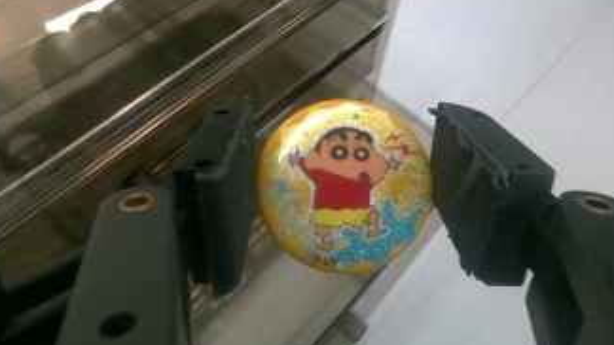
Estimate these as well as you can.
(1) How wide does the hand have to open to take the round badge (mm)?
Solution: 39 millimeters.
